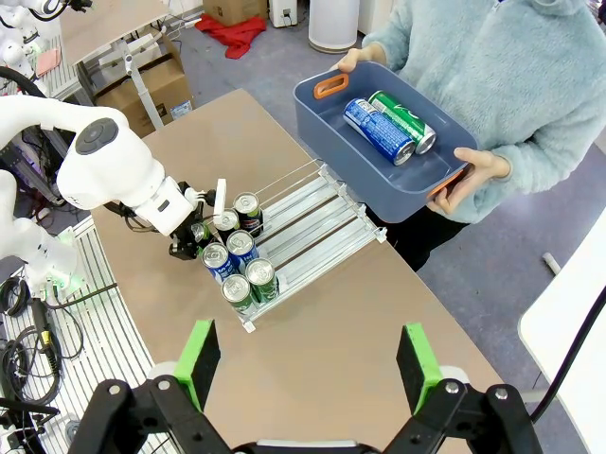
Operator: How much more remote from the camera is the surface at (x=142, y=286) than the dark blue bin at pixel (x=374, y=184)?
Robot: 0.228 meters
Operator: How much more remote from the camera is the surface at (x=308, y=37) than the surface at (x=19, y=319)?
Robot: 1.741 meters
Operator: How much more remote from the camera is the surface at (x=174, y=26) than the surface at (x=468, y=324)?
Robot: 1.116 meters
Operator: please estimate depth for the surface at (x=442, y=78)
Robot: 0.558 meters
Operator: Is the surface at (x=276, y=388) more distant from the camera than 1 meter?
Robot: no
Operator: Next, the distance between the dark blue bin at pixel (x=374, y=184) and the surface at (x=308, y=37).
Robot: 2.597 meters
